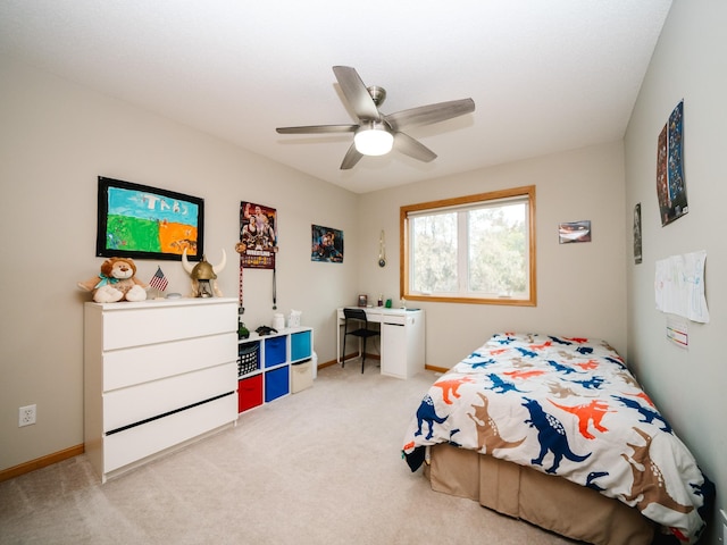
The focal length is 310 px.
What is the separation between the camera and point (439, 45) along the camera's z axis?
177 centimetres

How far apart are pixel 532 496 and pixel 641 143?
2455 mm

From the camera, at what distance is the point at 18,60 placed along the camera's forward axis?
1911 mm

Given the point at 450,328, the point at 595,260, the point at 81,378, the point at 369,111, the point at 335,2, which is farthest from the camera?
the point at 450,328

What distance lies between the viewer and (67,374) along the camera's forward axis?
82.6 inches

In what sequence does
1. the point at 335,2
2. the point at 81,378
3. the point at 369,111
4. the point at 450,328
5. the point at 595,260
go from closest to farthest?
the point at 335,2 < the point at 369,111 < the point at 81,378 < the point at 595,260 < the point at 450,328

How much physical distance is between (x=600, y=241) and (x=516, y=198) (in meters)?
0.95

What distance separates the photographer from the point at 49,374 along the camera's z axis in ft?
6.64

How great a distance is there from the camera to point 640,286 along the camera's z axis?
2.34 m

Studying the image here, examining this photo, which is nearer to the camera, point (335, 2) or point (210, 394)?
point (335, 2)

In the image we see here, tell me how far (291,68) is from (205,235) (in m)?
1.67

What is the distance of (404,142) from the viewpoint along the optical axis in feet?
7.28

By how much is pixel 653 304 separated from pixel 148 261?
360 cm

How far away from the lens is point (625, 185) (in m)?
2.95

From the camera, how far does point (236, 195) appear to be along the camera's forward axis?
3148mm

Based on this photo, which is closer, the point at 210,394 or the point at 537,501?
the point at 537,501

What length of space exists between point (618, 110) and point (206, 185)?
3.58 m

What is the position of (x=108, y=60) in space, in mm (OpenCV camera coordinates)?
(-1587, -1318, 1912)

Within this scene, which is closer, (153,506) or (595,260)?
(153,506)

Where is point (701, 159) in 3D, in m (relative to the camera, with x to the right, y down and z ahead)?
(1.33, -0.45, 1.21)

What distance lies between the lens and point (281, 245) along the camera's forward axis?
11.9ft

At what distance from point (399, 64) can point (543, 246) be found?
8.18 feet

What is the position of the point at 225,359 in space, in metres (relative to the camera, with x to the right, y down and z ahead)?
(-1.11, 0.70, 2.48)
